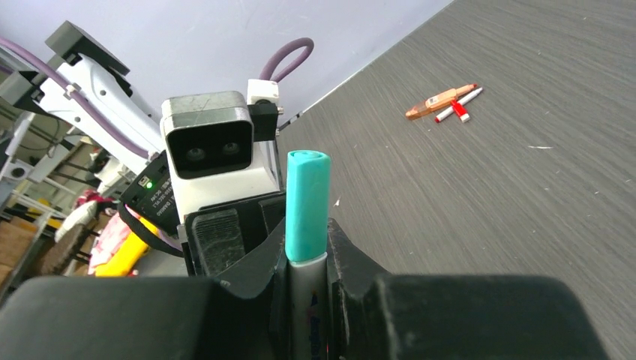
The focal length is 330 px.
Which word wrongly describes where the white pen at 471,95 is relative to the teal-tipped pen at 307,163, right or left? -> left
An instruction says 'move ___ from the teal-tipped pen at 307,163 to reach the white pen at 471,95' in the camera's view. Which word would make it wrong, left or right? -> left
In a top-to-bottom list of what's in the photo, would the white pen at 471,95 be placed after the teal-tipped pen at 307,163? -> no
Which of the teal-tipped pen at 307,163 or the white pen at 471,95 survives longer if the picture is cropped downward from its top? -> the teal-tipped pen
